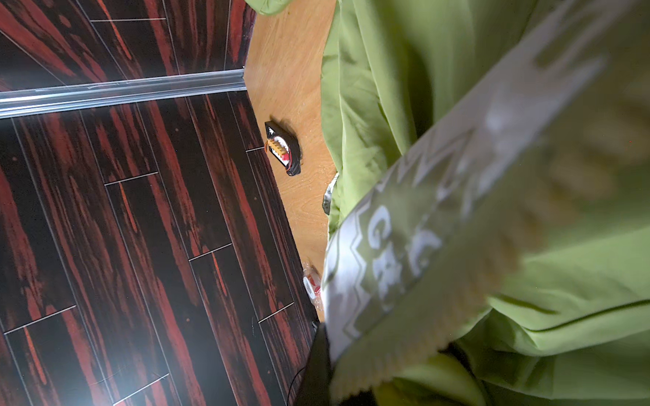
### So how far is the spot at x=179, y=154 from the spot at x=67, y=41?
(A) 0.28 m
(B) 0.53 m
A

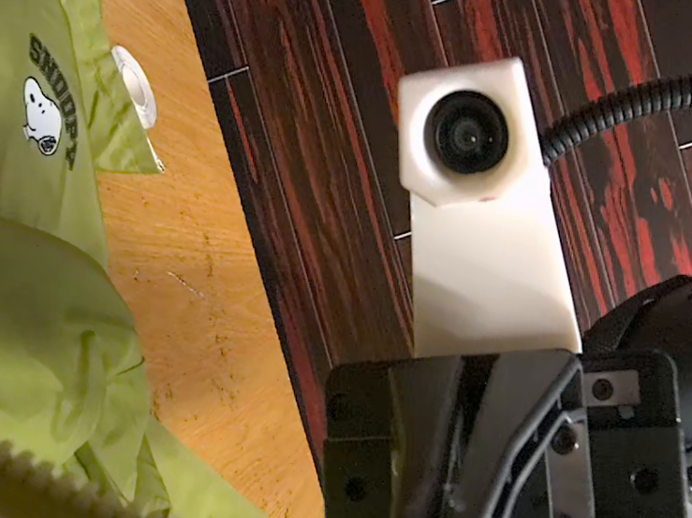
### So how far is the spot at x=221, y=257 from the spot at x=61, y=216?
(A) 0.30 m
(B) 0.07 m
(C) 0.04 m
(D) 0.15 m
A

